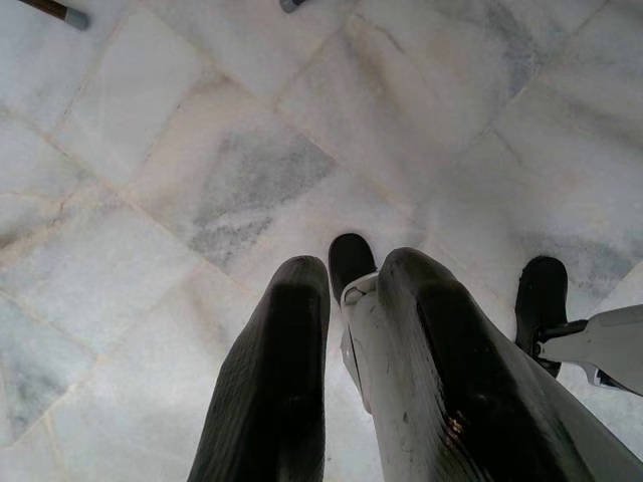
Q: How far is it from the point at <229, 301> over to the point at <169, 324>? (in cm)
A: 10.4cm.
Q: does the point at <491, 171> exceed 100cm in distance from the camera
Answer yes or no.
A: No.
Q: Find out if the point at <169, 324> is farther than 100cm from the camera
Answer yes or no.
A: No.
Q: Is it more than 30cm from the camera to the point at <72, 210>? Answer yes or no.
A: Yes.
